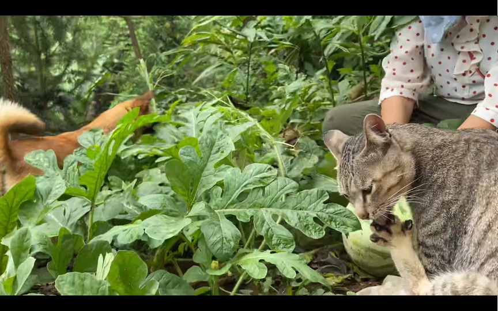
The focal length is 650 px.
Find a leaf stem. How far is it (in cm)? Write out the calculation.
Position in the image: (327, 69)
Edge pixels: (316, 31), (335, 106)
Span in the image = √((335 - 316)² + (106 - 31)²) = 77 px
Physical span ≈ 37.1 cm
Distance from the camera = focal length × physical span / span in the image = 650 × 37.1 / 77 = 313.2 cm
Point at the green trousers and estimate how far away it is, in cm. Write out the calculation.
Position in the image: (420, 115)
Edge pixels: (323, 121), (476, 105)
Span in the image = √((476 - 323)² + (121 - 105)²) = 154 px
Physical span ≈ 60.2 cm
Distance from the camera = focal length × physical span / span in the image = 650 × 60.2 / 154 = 254.1 cm
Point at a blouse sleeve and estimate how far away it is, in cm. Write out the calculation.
Position in the image: (406, 64)
Edge pixels: (400, 95), (417, 18)
Span in the image = √((417 - 400)² + (95 - 18)²) = 79 px
Physical span ≈ 31.5 cm
Distance from the camera = focal length × physical span / span in the image = 650 × 31.5 / 79 = 259.2 cm
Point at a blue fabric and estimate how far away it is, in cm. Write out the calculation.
Position in the image: (438, 25)
Edge pixels: (424, 29), (463, 18)
Span in the image = √((463 - 424)² + (29 - 18)²) = 41 px
Physical span ≈ 14.9 cm
Distance from the camera = focal length × physical span / span in the image = 650 × 14.9 / 41 = 236.2 cm
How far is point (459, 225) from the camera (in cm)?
200.9
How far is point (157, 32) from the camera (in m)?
3.754
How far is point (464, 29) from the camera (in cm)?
239.8
